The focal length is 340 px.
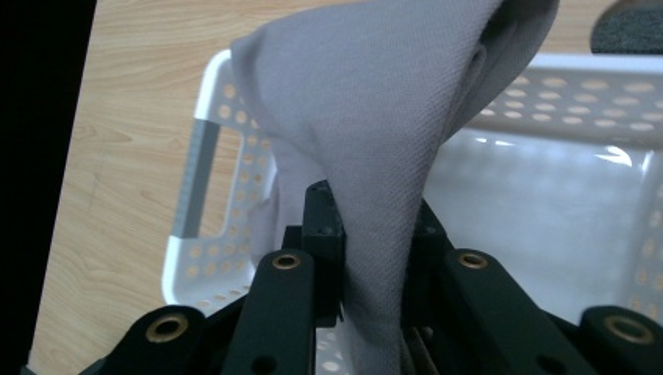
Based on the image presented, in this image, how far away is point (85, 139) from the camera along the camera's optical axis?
422 mm

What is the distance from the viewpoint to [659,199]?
168 mm

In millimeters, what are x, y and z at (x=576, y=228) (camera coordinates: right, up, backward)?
(134, -23, -185)

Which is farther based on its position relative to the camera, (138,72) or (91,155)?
(91,155)

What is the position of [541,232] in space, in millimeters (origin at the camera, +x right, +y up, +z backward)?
(120, -26, -192)

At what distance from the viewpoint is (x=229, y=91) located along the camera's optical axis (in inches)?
8.98

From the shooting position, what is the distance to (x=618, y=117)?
16.0 centimetres

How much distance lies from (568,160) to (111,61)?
474 millimetres

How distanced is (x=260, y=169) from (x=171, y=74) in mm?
176

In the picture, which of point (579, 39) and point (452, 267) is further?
point (579, 39)

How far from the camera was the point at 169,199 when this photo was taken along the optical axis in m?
0.340

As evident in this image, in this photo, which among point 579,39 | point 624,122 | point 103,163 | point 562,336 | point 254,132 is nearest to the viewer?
point 562,336

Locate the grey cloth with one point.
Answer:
(376, 157)

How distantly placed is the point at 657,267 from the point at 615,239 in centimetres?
2.0

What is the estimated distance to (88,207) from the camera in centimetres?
40.8

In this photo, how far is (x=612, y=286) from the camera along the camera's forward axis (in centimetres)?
17.6

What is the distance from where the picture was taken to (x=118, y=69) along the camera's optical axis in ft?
1.314

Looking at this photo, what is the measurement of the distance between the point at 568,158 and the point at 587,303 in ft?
0.259
